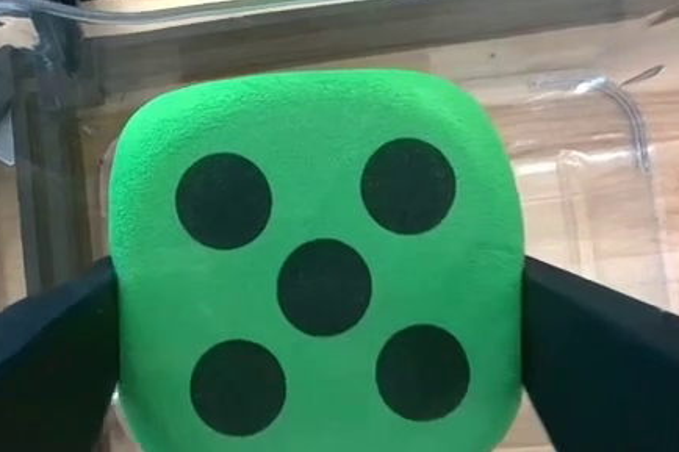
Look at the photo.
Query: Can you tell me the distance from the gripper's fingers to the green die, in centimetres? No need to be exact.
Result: Approximately 2 centimetres.
